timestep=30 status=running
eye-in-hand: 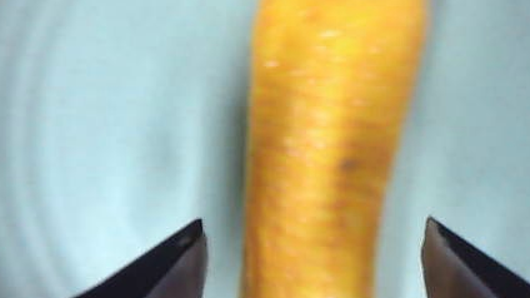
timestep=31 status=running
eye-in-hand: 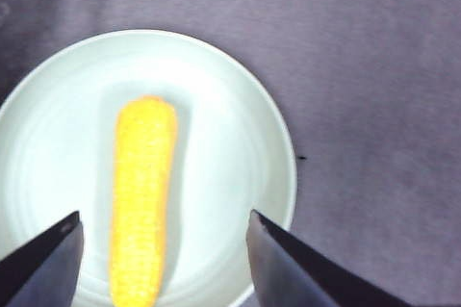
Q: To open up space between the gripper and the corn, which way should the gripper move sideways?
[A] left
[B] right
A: [B] right
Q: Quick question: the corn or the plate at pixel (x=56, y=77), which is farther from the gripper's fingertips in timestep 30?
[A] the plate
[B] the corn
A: [A] the plate
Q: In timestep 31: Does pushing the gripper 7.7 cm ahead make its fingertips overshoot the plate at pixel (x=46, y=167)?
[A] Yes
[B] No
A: [B] No
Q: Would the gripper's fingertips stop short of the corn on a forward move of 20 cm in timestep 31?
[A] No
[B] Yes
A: [A] No
